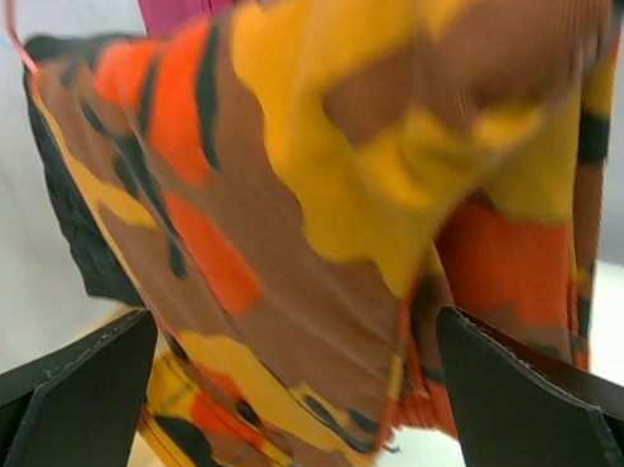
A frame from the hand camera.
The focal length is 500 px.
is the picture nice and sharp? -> no, it's a bit soft and blurry, especially in the upper part.
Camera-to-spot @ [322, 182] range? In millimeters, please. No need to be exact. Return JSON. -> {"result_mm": 122}
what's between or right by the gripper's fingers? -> a bunched-up piece of camo-patterned fabric is right by the fingers, though it's hard to tell if they're gripping it.
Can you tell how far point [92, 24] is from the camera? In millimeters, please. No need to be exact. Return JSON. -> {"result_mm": 588}
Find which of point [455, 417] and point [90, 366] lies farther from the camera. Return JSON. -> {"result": "point [455, 417]"}
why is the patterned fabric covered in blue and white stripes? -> it isn't, it has camo-like patches
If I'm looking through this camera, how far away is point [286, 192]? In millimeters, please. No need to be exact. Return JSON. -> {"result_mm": 131}
